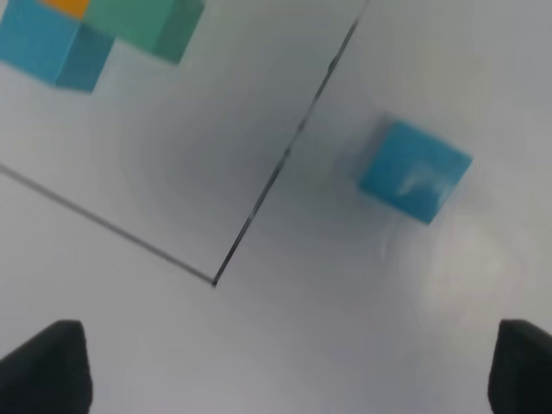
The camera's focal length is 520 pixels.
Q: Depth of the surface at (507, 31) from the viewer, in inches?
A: 10.8 inches
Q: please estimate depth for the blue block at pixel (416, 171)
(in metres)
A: 0.253 metres
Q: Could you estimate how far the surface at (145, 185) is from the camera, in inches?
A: 12.0 inches
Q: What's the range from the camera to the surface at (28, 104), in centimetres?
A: 30.5 centimetres
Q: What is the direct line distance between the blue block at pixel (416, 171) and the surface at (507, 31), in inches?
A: 3.6 inches
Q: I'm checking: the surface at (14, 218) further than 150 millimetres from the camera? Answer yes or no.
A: yes
